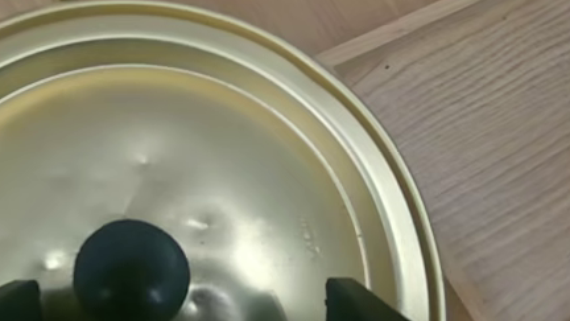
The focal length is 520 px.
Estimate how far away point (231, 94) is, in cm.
16.0
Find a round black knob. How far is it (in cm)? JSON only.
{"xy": [132, 276], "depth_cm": 10.7}
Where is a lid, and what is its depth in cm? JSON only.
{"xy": [242, 186], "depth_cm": 14.7}
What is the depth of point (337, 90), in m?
0.16
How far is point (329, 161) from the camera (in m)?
0.16
